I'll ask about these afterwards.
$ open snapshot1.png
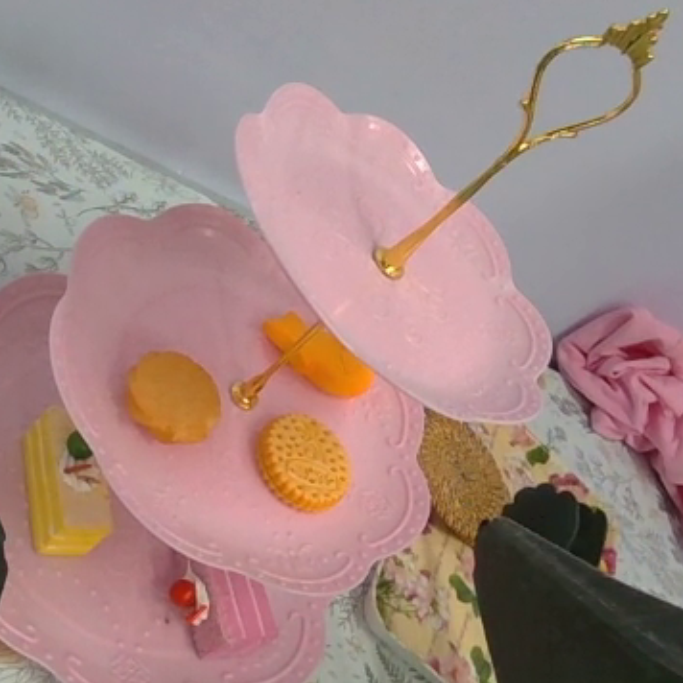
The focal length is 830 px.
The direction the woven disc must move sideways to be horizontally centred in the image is left.
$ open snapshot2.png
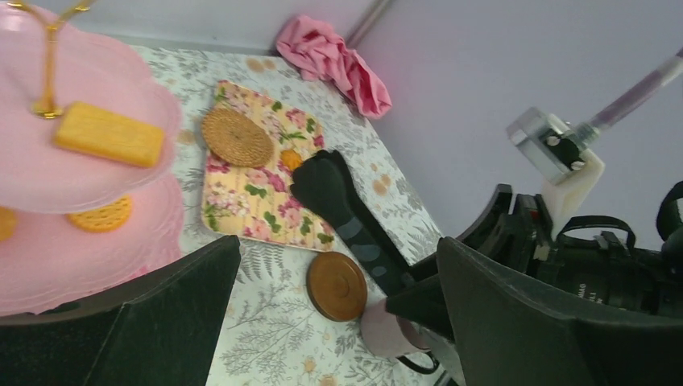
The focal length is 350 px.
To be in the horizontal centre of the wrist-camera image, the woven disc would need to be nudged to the right.
